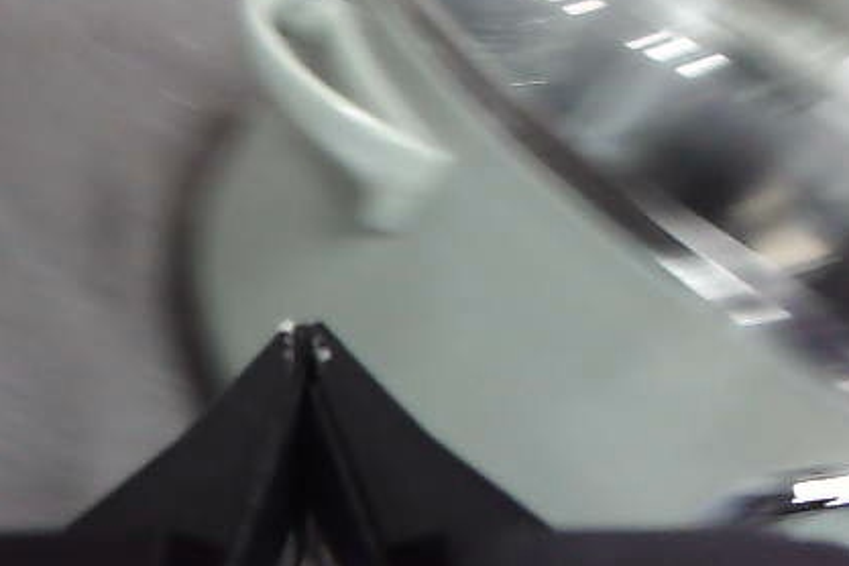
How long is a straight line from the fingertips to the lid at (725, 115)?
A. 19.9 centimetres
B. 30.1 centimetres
A
